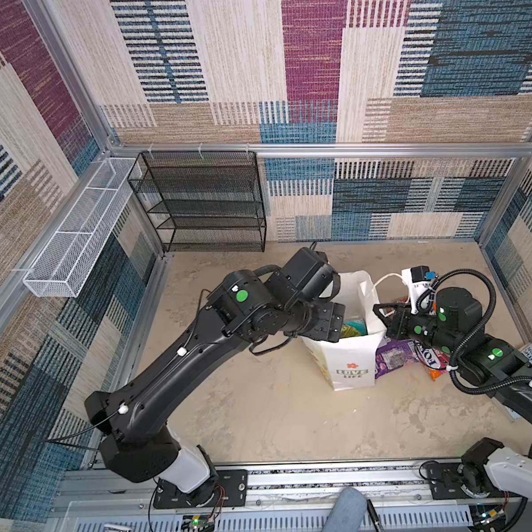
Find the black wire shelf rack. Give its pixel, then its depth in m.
(205, 201), 1.135 m
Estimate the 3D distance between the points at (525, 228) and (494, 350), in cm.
68.1
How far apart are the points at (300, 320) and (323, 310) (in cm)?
7.0
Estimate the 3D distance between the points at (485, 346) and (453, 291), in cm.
10.3
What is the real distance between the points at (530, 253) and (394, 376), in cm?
57.0
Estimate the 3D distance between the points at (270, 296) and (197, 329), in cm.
9.8
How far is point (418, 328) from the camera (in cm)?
63.3
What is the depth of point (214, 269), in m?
1.175
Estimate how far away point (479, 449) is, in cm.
67.9
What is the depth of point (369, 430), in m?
0.832
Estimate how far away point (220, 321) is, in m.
0.403
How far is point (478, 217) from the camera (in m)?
1.221
